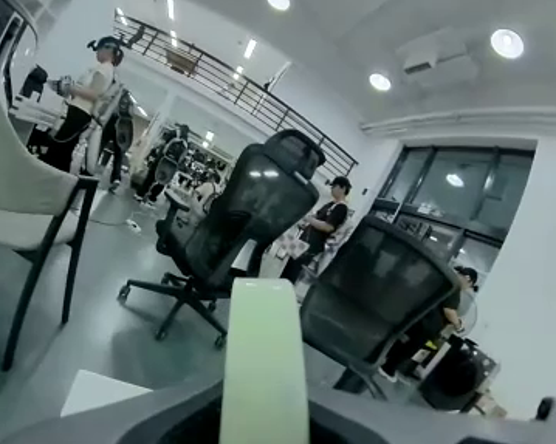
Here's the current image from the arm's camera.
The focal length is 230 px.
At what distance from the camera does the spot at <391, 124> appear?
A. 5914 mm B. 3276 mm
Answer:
A
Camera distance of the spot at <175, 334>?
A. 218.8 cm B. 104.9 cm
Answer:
B
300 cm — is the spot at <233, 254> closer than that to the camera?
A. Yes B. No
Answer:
A
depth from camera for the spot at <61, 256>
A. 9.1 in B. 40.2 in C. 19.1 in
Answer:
B
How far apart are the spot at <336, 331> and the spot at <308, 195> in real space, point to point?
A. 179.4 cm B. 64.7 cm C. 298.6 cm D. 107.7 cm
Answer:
B
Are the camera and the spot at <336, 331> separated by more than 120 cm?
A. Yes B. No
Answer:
B
